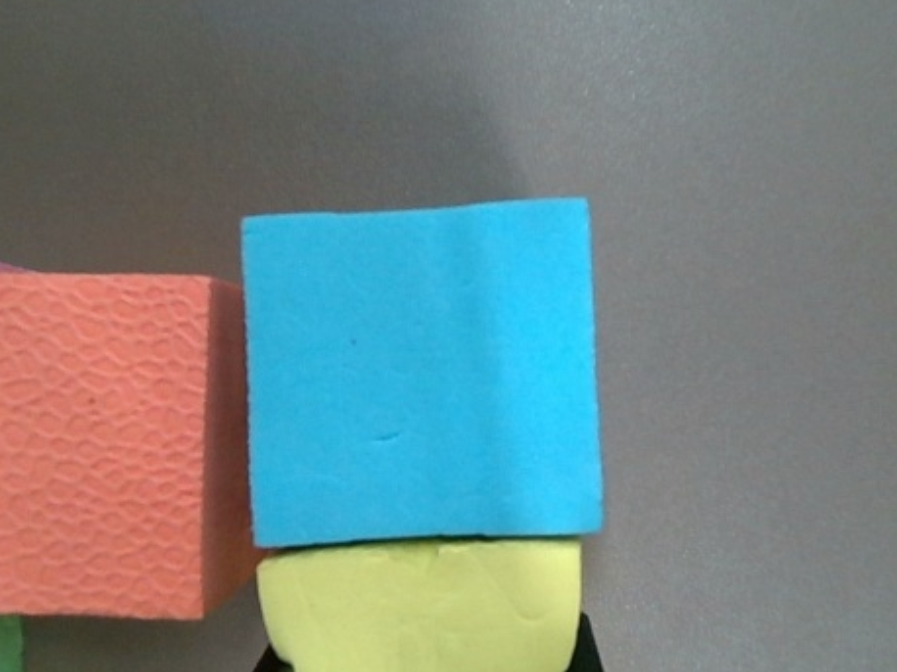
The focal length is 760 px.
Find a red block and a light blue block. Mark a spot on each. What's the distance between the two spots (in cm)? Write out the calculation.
Red block: at (61, 459), depth: about 13.0 cm
Light blue block: at (424, 339), depth: about 13.2 cm
Offset in the image plane: about 6.6 cm
Depth offset = 13.2 - 13.0 = 0.2 cm
Total distance = sqrt(offset in the image plane^2 + depth offset^2) = sqrt(6.6^2 + 0.2^2) = 6.6 cm
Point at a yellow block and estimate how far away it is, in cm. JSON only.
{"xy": [427, 649], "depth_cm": 13.0}
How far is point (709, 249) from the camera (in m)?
0.19
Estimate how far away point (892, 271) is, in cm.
19.1
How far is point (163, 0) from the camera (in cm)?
19.4
